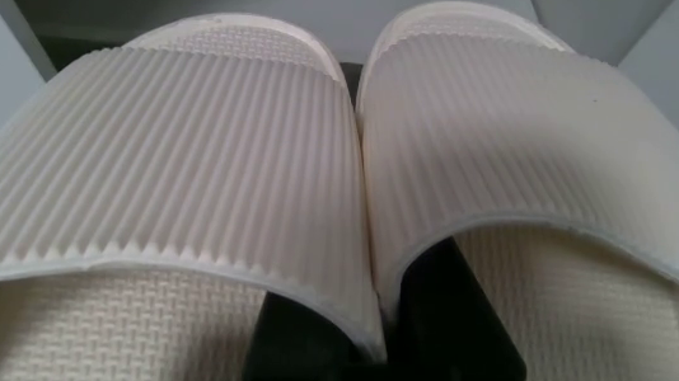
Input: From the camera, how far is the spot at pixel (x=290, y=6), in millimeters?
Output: 278mm
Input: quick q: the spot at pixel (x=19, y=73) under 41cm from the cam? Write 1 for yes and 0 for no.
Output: 1
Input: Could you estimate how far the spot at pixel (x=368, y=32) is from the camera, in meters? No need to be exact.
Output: 0.27m
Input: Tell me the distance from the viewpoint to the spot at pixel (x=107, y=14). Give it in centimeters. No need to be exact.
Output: 27cm
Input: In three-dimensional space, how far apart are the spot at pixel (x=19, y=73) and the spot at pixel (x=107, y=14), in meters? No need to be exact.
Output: 0.11m
